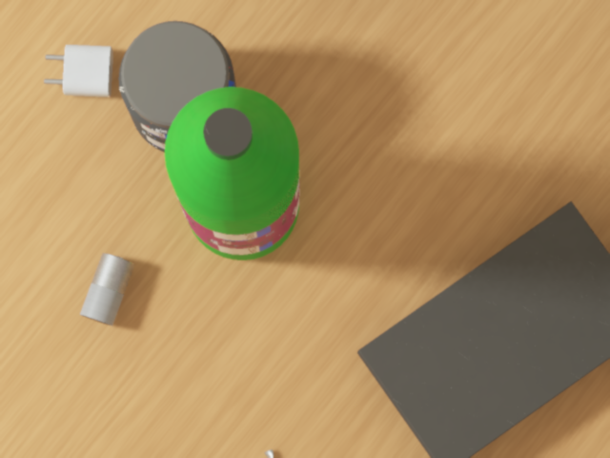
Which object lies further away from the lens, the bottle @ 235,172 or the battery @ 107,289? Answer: The battery.
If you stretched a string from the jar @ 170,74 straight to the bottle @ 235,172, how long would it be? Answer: Around 0.19 m.
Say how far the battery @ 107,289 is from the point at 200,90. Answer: Around 0.18 m.
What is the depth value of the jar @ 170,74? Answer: Around 1.42 m.
